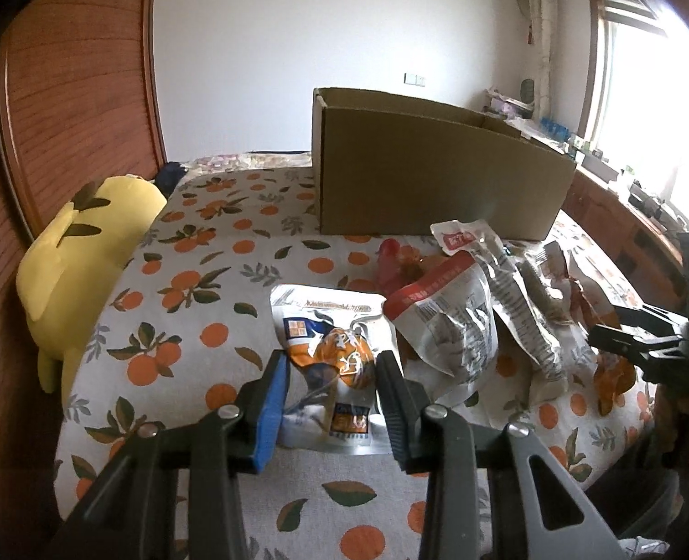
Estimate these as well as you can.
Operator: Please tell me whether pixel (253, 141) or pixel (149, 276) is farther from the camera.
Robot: pixel (253, 141)
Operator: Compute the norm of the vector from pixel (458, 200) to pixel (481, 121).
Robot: 282 millimeters
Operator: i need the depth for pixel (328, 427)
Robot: 98 millimeters
